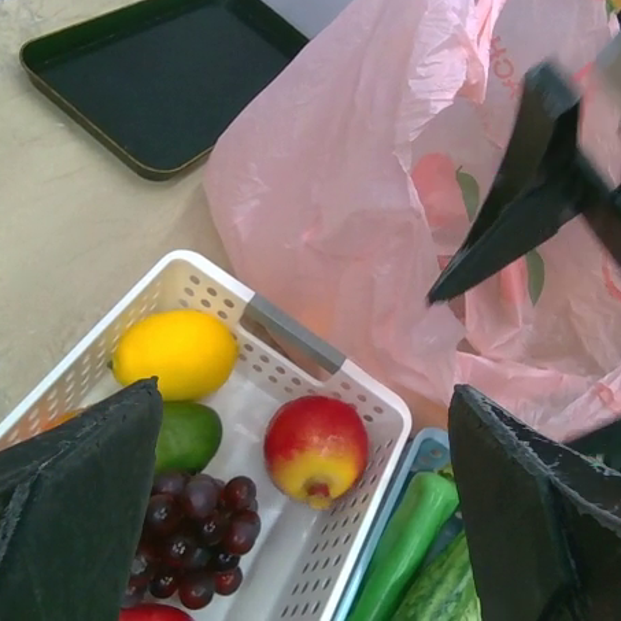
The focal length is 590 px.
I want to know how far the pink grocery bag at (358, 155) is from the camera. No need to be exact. about 31cm
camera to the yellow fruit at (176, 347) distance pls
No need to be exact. about 39cm
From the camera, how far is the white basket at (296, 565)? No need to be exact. about 41cm
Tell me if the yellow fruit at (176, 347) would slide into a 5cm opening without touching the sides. no
